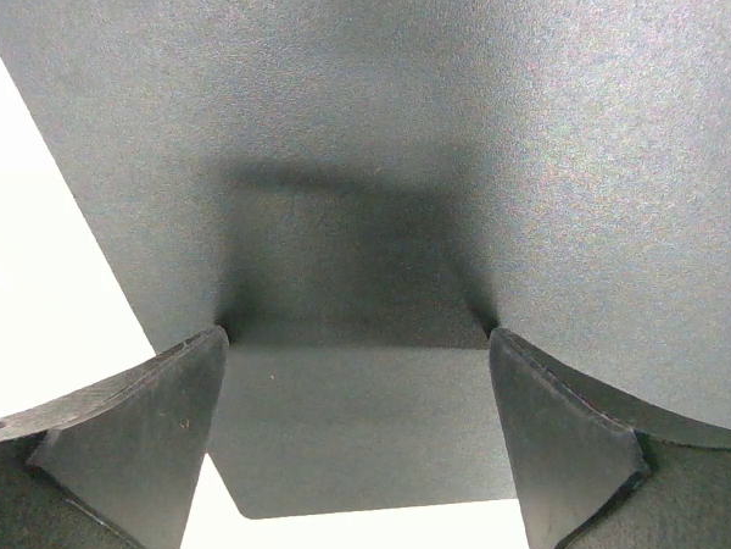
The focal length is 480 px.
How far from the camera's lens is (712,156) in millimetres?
118

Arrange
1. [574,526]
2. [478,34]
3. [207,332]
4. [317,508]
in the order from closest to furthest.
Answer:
[574,526] < [478,34] < [207,332] < [317,508]

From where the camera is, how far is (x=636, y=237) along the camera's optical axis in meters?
0.131

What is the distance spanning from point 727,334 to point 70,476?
0.179 m

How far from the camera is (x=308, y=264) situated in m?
0.139

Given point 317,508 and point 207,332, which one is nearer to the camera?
point 207,332

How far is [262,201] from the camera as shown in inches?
5.08

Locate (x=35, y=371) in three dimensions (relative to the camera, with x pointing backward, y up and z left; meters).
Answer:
(-0.166, -0.033, 0.114)

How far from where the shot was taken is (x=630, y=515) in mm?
66

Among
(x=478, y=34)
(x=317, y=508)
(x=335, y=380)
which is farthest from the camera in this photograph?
(x=317, y=508)

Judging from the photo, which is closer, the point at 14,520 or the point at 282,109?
the point at 14,520

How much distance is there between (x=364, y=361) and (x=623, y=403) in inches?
3.45

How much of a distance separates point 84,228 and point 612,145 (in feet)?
0.469

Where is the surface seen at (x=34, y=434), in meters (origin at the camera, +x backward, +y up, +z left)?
(-0.069, -0.023, 0.048)

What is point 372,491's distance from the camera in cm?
19.8

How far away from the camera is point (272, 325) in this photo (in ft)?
0.498

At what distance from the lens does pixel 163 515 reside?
0.107 m

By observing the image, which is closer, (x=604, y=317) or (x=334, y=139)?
(x=334, y=139)

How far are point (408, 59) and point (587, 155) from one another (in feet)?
0.168

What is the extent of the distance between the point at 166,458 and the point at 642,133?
0.137 m

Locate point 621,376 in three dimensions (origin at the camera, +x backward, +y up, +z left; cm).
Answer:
(-16.0, -3.5, -8.8)

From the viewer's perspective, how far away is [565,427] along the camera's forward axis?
8.9cm

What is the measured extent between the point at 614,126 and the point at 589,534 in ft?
0.300
